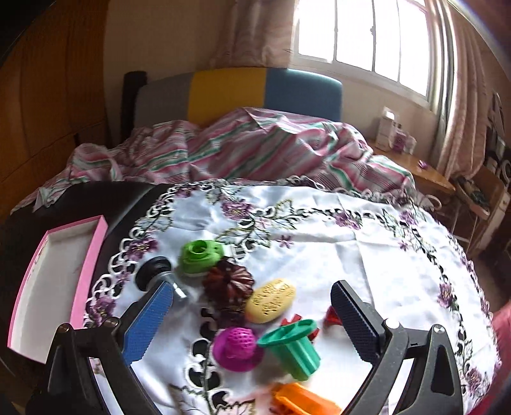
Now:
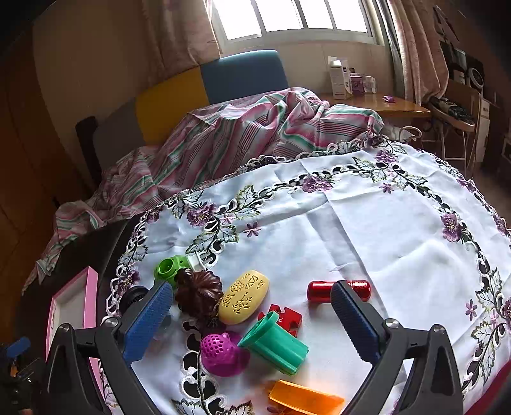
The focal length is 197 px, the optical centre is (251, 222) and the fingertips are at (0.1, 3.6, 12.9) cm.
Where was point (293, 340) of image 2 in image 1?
[312, 349]
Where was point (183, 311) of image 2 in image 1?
[206, 296]
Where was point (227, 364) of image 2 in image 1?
[241, 359]
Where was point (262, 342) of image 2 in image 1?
[292, 345]
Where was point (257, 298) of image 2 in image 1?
[285, 305]
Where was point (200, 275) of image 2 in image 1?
[235, 267]
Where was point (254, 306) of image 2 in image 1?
[280, 311]
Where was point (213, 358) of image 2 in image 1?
[237, 352]
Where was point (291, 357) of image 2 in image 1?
[308, 364]
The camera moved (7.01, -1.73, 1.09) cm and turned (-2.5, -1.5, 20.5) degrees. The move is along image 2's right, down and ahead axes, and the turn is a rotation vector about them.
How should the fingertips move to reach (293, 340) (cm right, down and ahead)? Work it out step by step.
Match in image 1: (312, 349)
Lens distortion: too large to triangulate
Estimated depth ≈ 15.8 cm
Right of the camera ≈ 3.9 cm
Down from the camera ≈ 11.1 cm
Offset = (right, down, depth) - fingertips = (3.9, 11.1, 15.8) - (0.1, 3.6, 12.9) = (3.8, 7.5, 2.9) cm
Between the fingers? no
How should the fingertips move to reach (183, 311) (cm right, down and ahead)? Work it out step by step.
Match in image 1: (206, 296)
Lens distortion: too large to triangulate
Estimated depth ≈ 21.7 cm
Right of the camera ≈ -8.5 cm
Down from the camera ≈ 11.1 cm
Offset = (right, down, depth) - fingertips = (-8.5, 11.1, 21.7) - (0.1, 3.6, 12.9) = (-8.6, 7.5, 8.8) cm
Between the fingers? no
